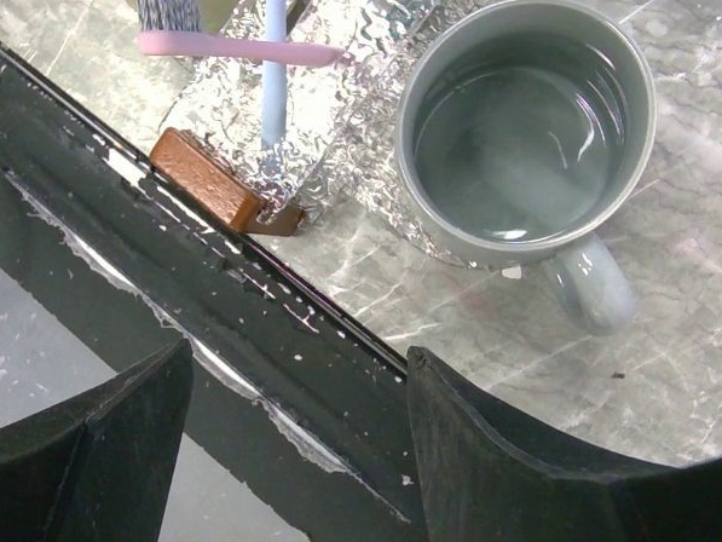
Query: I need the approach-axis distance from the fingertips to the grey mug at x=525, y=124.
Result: 147 millimeters.
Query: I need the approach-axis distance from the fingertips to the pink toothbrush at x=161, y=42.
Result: 41 millimeters.
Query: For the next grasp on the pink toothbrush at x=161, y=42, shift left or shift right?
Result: Left.
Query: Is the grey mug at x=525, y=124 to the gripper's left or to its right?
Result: Right.
